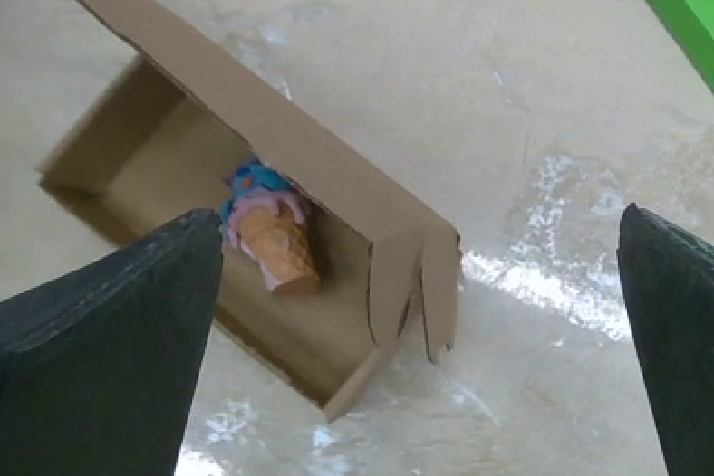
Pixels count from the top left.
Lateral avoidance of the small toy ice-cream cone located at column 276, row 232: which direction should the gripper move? right
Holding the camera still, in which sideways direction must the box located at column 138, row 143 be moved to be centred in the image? right
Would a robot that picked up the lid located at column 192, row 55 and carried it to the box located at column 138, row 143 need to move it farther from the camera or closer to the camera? farther
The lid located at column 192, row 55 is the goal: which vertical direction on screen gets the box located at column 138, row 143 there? up
